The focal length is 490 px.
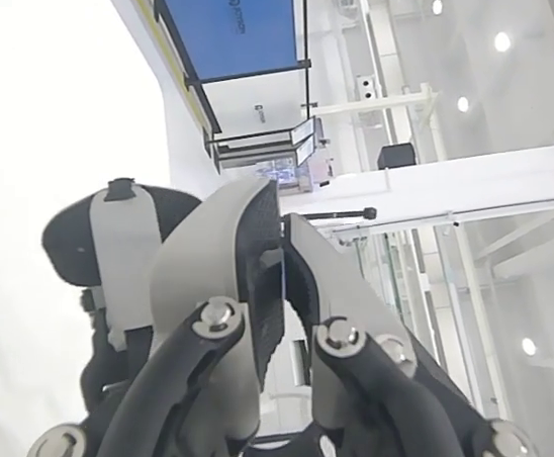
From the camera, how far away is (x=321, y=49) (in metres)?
5.900

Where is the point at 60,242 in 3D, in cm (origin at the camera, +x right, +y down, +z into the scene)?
(-7.6, 0.5, 15.9)

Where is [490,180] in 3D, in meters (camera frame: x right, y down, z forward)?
(2.019, -0.456, 4.199)

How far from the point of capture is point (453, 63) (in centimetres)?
576.0

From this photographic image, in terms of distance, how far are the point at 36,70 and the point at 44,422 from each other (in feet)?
0.905

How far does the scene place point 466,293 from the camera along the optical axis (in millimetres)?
5632

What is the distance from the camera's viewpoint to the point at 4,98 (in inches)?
12.98

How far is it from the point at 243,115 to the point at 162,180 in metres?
3.328

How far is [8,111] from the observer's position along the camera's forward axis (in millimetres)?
333

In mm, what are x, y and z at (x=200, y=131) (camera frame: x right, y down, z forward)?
(-654, -834, 3873)

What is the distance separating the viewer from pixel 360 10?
19.838 feet

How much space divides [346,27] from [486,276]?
12.270 feet

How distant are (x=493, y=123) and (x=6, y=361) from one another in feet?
18.463

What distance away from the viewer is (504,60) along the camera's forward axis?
488.6cm

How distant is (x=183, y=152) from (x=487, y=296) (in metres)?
4.200

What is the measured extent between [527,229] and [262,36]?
3.739m

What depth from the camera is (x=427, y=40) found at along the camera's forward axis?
5905 millimetres

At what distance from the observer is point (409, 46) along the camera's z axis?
613.1cm
